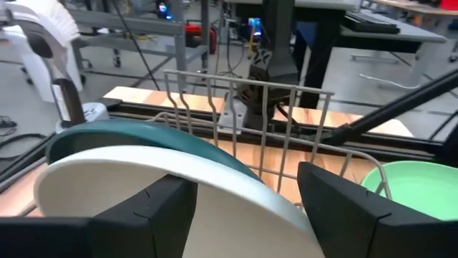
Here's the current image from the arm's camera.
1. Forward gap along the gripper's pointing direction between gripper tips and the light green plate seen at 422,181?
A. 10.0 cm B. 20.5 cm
B
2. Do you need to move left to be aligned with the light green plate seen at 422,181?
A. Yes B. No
B
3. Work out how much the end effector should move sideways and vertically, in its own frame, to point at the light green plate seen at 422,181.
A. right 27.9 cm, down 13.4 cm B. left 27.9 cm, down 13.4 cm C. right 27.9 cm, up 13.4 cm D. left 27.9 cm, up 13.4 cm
A
